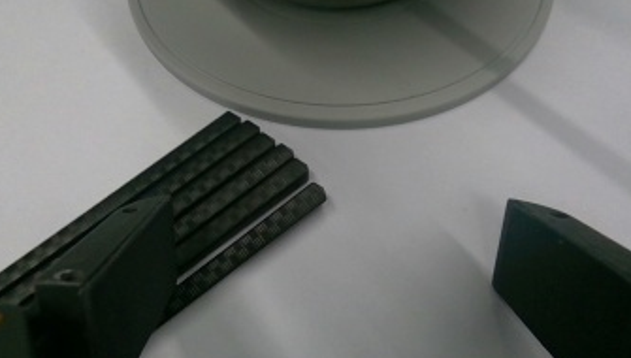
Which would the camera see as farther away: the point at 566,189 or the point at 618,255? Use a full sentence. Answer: Between the point at 566,189 and the point at 618,255, the object deeper in the scene is the point at 566,189.
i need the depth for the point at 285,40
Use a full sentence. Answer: The point at 285,40 is at a depth of 5.4 inches.
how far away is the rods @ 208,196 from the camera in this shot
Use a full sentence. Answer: The depth of the rods @ 208,196 is 4.4 inches.
